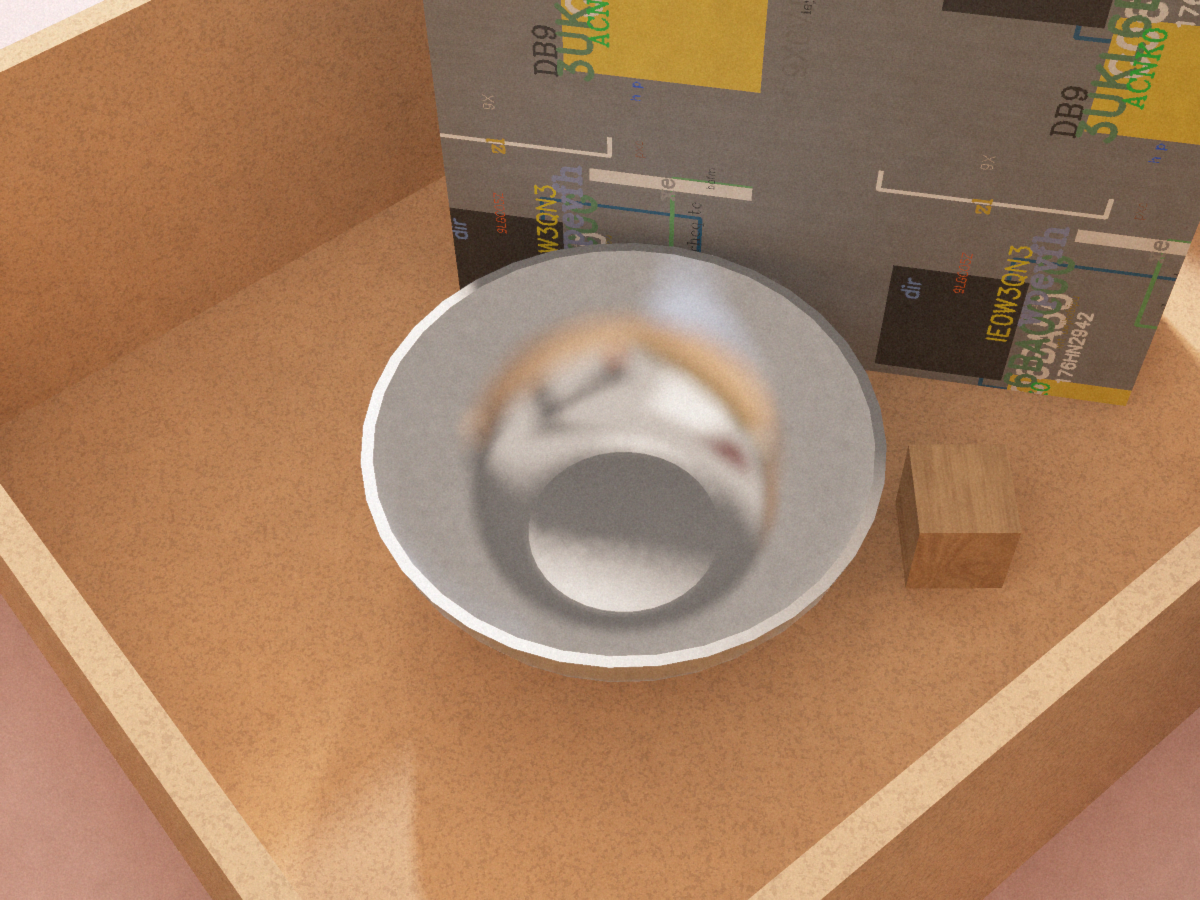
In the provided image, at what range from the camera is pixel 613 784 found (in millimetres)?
428

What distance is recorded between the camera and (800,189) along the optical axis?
0.45 meters

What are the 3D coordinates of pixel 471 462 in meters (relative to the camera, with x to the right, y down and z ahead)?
(-0.037, 0.004, 0.473)

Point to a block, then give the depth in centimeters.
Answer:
(957, 516), 44.1 centimeters

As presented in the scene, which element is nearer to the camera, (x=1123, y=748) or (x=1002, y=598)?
(x=1123, y=748)

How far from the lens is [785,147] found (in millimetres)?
439

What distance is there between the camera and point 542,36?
42.4 cm

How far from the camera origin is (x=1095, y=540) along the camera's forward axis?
46.9cm

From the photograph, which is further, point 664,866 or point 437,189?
point 437,189

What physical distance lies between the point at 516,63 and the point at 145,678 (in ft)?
0.64

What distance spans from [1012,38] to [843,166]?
6.0 centimetres

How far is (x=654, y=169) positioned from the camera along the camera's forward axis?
0.46 metres

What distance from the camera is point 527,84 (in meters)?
0.44

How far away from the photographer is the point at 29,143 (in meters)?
0.44

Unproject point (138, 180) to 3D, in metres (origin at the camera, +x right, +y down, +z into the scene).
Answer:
(-0.133, -0.078, 0.473)

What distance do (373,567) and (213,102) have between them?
0.14 metres

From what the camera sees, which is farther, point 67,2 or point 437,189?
point 67,2

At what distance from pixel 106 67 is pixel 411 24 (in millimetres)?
102
